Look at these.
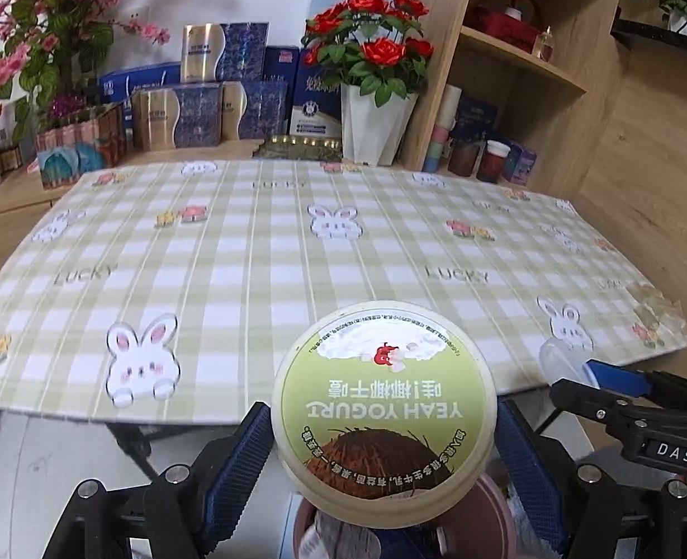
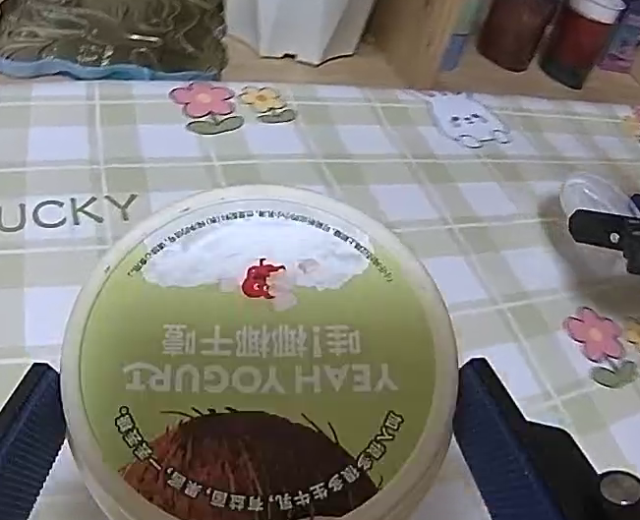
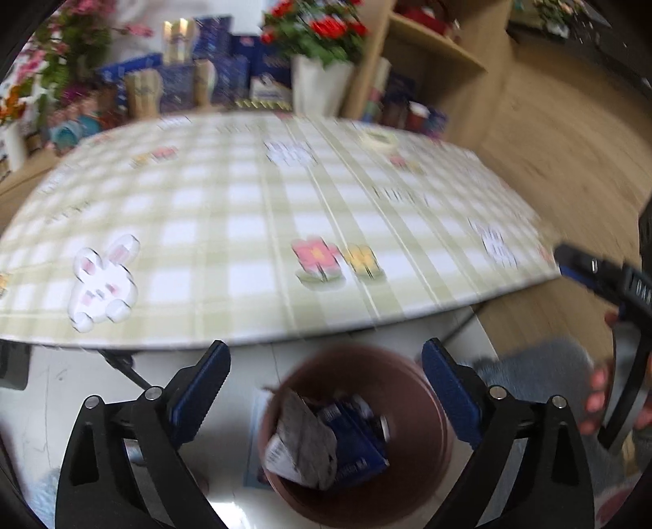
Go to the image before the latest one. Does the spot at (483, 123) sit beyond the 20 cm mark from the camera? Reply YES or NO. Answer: YES
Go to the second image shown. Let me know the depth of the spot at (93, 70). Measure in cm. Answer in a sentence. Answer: The z-distance from the camera to the spot at (93, 70) is 41.3 cm.
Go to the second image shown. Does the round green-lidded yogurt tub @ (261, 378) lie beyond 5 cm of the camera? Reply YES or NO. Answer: YES
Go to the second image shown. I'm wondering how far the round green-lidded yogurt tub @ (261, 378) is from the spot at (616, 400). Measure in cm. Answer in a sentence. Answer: Going straight from the spot at (616, 400) to the round green-lidded yogurt tub @ (261, 378) covers 25.8 cm.
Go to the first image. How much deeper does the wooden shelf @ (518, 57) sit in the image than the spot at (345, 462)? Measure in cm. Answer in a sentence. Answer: From the camera, the wooden shelf @ (518, 57) is more distant than the spot at (345, 462) by 52.0 cm.
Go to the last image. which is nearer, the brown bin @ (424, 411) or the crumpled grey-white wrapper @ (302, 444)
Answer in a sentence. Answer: Between the crumpled grey-white wrapper @ (302, 444) and the brown bin @ (424, 411), the nearer to the camera turns out to be the crumpled grey-white wrapper.
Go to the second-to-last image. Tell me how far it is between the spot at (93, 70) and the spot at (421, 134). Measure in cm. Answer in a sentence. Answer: The spot at (93, 70) and the spot at (421, 134) sit about 24.7 cm from each other.
